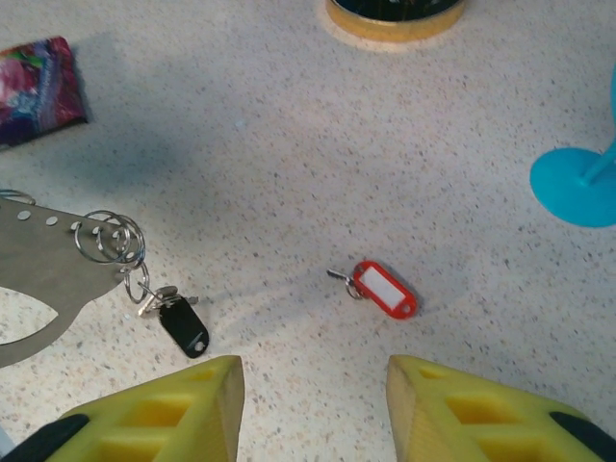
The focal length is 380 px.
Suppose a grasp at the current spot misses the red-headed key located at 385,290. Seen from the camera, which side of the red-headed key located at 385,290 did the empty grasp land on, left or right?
left
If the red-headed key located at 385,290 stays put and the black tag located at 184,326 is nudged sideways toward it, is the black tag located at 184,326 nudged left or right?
right
